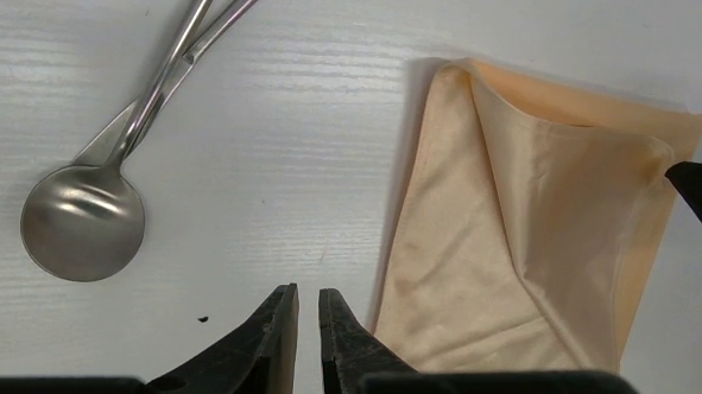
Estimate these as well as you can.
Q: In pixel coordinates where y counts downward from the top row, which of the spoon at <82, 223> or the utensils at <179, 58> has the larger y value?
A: the spoon
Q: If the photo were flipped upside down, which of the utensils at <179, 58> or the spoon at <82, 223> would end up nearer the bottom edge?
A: the utensils
